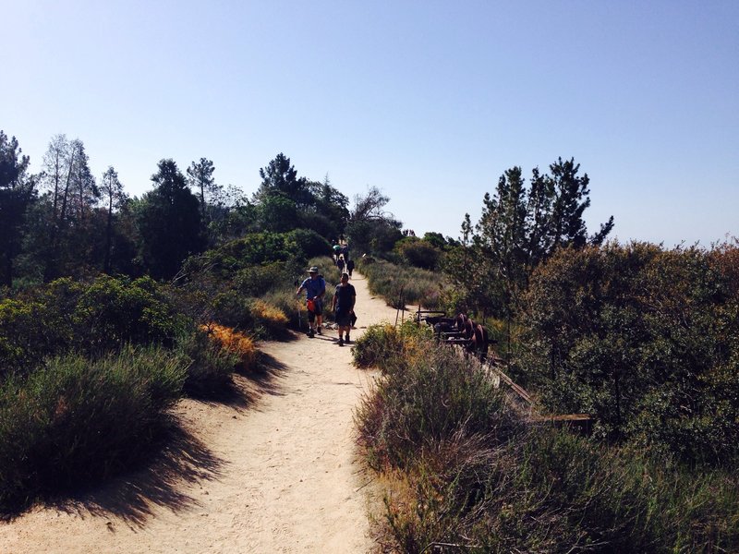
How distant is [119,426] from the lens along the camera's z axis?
486 centimetres

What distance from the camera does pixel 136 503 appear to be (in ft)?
14.2

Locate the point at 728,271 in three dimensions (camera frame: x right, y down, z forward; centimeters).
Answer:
(551, -8, 768)

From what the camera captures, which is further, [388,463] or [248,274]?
[248,274]

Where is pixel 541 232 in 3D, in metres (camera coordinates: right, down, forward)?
(4.77, -1.24, 13.87)

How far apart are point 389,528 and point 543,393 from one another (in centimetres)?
452

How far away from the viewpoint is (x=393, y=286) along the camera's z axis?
21.7 meters

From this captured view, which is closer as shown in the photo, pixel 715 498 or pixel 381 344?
pixel 715 498

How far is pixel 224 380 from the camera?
25.3 feet

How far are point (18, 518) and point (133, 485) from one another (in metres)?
0.91

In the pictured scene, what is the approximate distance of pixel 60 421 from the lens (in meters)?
4.42

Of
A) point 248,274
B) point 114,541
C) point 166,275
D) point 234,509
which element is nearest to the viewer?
point 114,541

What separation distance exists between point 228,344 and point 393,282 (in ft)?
47.2

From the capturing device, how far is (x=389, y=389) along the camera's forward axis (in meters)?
5.71

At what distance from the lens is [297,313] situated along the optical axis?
1438cm

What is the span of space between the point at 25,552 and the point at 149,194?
130 feet

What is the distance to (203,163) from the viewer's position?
65.4 meters

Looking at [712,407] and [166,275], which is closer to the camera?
[712,407]

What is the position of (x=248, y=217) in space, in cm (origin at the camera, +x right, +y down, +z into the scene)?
(-1220, -598, 5025)

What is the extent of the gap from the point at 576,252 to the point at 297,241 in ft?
95.7

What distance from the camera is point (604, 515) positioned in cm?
346

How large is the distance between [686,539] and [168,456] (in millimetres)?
4657

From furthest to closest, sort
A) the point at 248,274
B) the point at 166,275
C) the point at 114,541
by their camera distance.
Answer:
the point at 166,275 > the point at 248,274 > the point at 114,541
